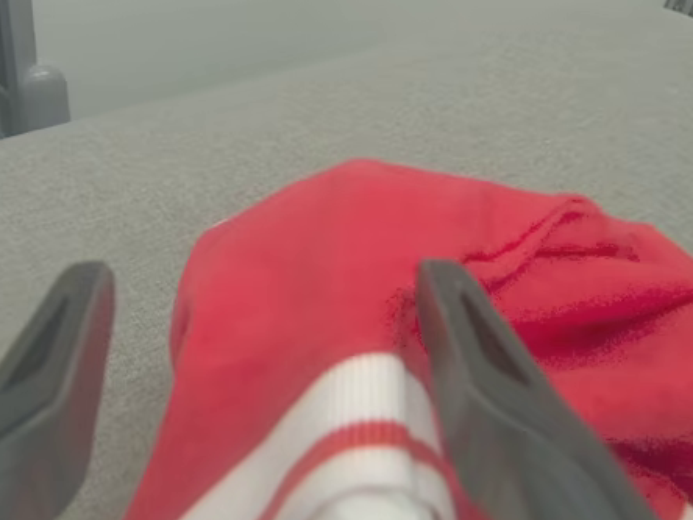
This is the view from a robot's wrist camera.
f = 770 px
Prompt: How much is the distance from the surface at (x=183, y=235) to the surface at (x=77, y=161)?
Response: Estimated: 2.8 inches.

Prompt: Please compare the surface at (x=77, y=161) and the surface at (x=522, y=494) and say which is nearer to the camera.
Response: The surface at (x=522, y=494).

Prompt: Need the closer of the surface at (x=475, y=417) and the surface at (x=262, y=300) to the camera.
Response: The nearer one is the surface at (x=475, y=417).

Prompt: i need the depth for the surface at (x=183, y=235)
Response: 11.4 inches, roughly.

